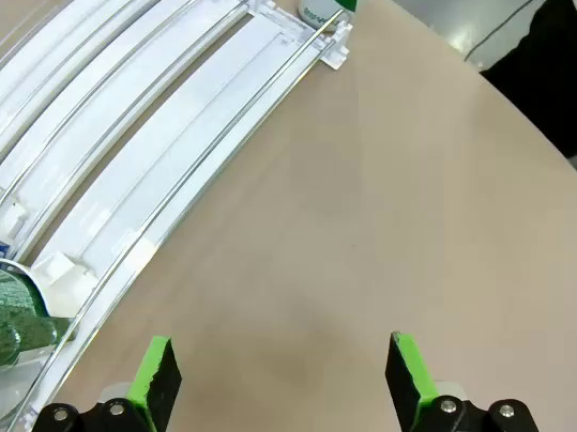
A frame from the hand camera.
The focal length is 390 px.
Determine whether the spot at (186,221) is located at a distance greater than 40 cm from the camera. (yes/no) No
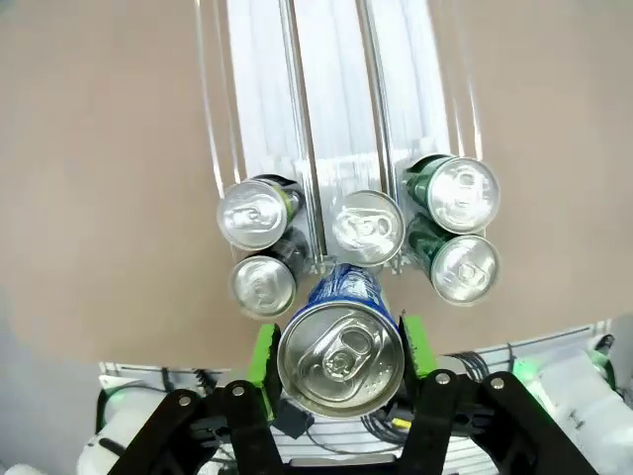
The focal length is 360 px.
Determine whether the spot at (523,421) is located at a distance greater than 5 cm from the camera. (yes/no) Yes
